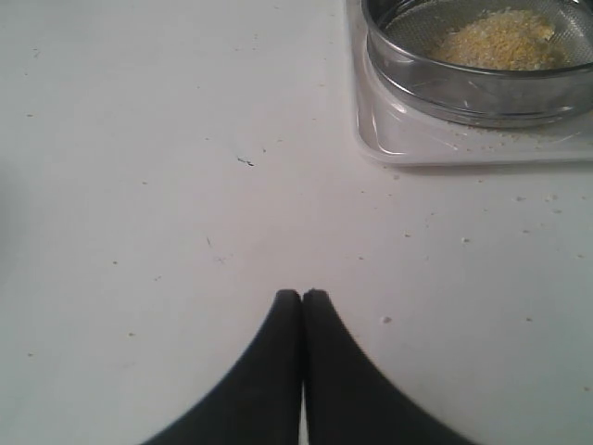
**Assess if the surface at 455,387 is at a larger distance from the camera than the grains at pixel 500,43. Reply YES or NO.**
NO

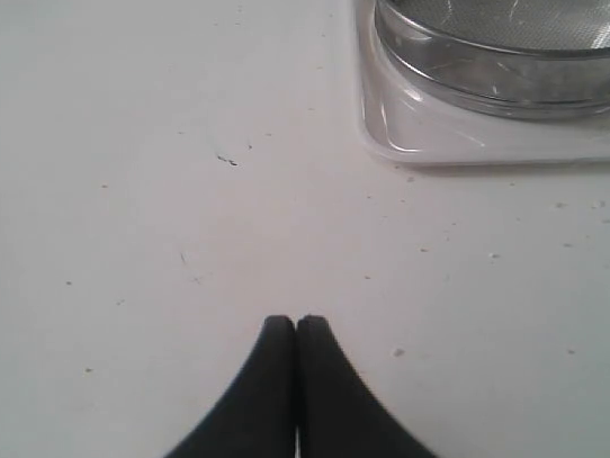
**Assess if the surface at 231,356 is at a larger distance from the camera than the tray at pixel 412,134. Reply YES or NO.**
NO

